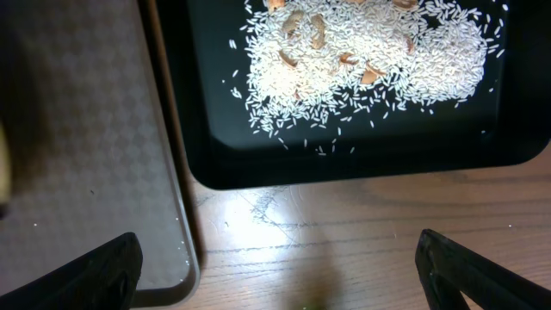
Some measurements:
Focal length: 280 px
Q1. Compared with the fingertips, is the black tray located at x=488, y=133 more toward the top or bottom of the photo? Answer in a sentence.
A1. The black tray located at x=488, y=133 is closer to the top edge than the fingertips.

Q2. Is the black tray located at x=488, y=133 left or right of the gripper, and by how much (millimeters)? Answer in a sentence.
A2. The horizontal offset in the image from the tool tip to the black tray located at x=488, y=133 is 186 mm to the right.

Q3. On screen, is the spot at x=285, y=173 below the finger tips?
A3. No.

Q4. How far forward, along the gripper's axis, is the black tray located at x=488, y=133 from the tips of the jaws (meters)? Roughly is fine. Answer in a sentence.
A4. Moving straight along its axis, the tool tip reaches the level of the black tray located at x=488, y=133 after 0.15 m.

